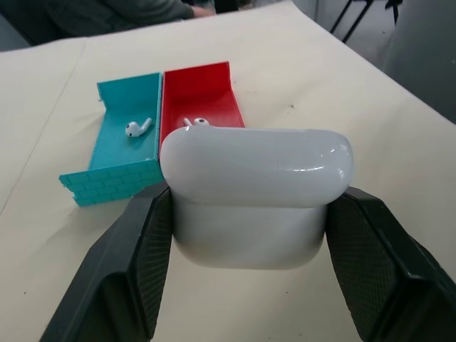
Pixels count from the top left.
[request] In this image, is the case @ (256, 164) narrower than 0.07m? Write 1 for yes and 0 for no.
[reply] 1
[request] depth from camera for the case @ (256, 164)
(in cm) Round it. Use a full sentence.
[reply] Along the camera's viewing axis, the case @ (256, 164) is 8cm out.
